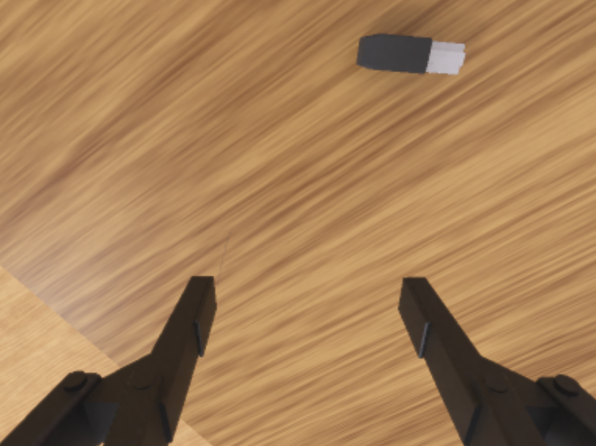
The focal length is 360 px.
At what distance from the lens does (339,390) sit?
0.799 ft

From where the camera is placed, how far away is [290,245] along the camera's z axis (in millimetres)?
196

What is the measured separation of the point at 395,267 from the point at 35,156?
0.195 m

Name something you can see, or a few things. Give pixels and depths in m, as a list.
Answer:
- plug [409, 53]: 0.148 m

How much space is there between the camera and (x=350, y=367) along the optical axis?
0.771 ft

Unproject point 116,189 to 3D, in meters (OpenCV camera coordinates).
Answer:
(-0.092, -0.017, 0.177)

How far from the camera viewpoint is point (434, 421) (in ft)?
0.856

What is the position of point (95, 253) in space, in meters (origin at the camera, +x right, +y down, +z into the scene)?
(-0.111, 0.017, 0.191)

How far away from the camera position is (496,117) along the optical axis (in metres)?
0.174

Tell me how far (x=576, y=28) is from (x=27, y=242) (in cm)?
28.3

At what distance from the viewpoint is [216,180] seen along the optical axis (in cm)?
17.8

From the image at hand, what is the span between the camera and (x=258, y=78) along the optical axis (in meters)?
0.160

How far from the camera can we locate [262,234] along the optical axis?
192 mm

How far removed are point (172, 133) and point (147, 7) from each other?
2.05 inches
